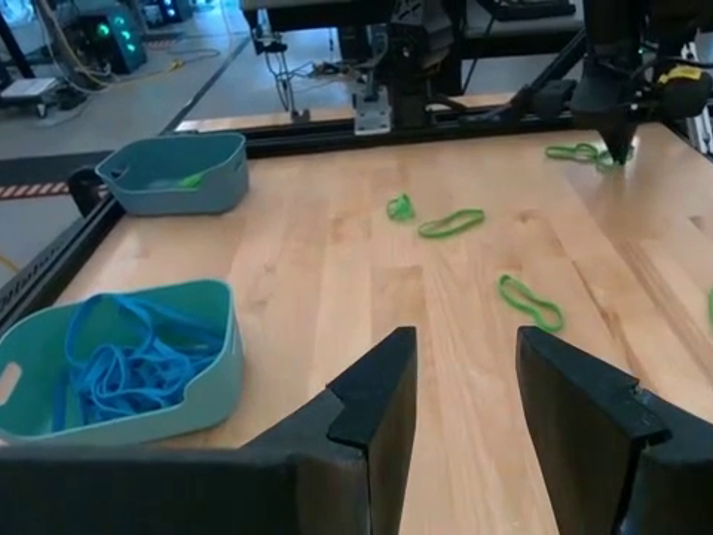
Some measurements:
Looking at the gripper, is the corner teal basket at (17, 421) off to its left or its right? Left
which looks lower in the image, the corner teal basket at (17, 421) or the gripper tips The corner teal basket at (17, 421)
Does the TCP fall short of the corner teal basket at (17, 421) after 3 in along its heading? Yes
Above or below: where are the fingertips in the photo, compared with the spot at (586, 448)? Above
